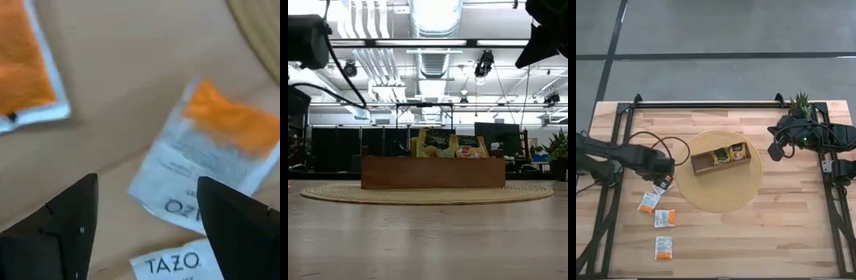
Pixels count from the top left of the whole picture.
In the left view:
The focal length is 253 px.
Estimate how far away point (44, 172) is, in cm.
14.9
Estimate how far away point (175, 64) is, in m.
0.129
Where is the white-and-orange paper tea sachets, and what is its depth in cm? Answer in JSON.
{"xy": [215, 156], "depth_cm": 13.7}
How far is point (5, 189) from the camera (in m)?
0.154
